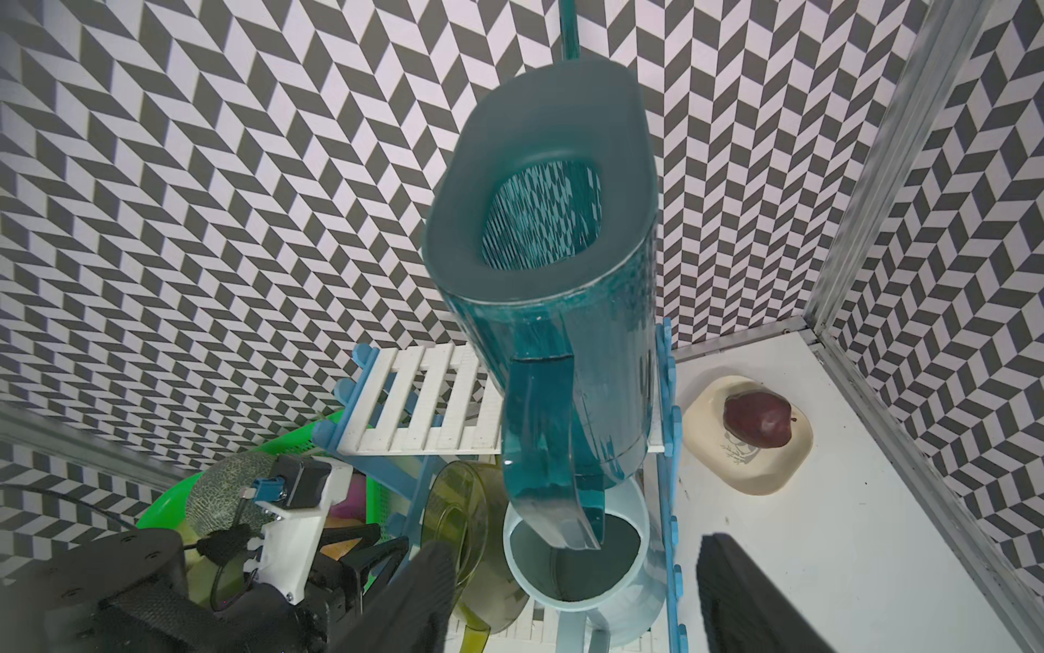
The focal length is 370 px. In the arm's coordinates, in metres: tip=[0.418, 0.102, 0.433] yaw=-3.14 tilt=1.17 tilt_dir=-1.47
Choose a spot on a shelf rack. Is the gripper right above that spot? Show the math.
Shelf rack: at (412, 444)
Spot straight below the gripper: (612, 621)
Gap right in the picture ~ -0.139 m
Gap up in the picture ~ 0.100 m
Picture right, in the arm's axes = (cos(yaw), sin(yaw)) = (cos(-3.14), sin(-3.14)) = (-1.000, -0.002)
Picture up, in the arm's axes = (-sin(yaw), cos(yaw)) = (0.002, -1.000)
Move = gap right * picture right + gap up * picture up = -0.139 * (-1.000, -0.002) + 0.100 * (0.002, -1.000) = (0.139, -0.100) m
Goal = tip + move = (0.418, 0.102) + (0.139, -0.100) = (0.557, 0.002) m
Distance to move = sqrt(0.139**2 + (-0.100)**2) = 0.171 m
Lined up (within 0.02 m)? 0.171 >= 0.02, so no
